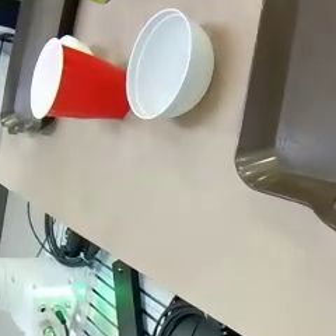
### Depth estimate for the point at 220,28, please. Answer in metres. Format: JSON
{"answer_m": 0.502}

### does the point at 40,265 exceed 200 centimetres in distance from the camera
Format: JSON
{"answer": false}

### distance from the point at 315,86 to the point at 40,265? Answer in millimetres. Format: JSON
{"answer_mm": 765}

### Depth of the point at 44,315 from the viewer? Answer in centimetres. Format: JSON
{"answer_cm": 96.2}

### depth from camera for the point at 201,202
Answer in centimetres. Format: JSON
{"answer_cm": 49.1}

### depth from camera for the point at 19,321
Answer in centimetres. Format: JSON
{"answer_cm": 97.1}

